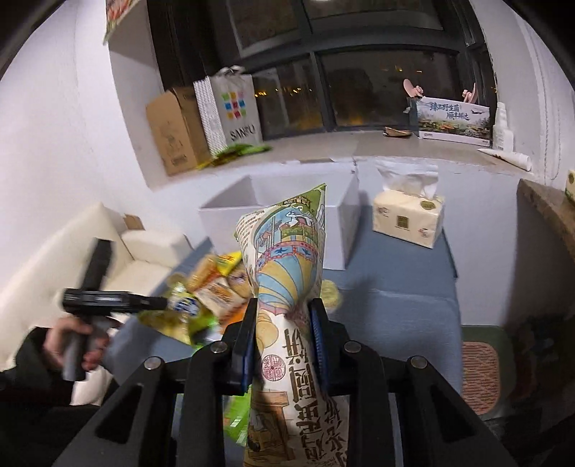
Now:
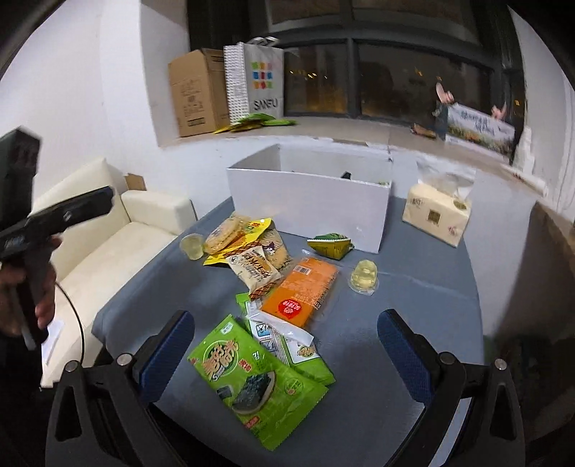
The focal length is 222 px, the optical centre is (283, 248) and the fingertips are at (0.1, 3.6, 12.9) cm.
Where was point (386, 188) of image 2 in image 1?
[337, 207]
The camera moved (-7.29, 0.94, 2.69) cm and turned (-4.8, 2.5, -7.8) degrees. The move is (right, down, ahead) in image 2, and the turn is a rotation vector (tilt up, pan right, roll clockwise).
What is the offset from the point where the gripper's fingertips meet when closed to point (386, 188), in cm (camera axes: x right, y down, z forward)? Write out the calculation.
Match in image 1: (337, 207)
Lens distortion: too large to triangulate
Estimated depth ≈ 27.0 cm
Right of the camera ≈ 14.1 cm
Down from the camera ≈ -8.1 cm
Offset = (right, down, depth) - fingertips = (14.1, -8.1, 27.0) - (0.1, 3.6, 12.9) = (14.0, -11.7, 14.1) cm
Is that point where the fingertips would close? no
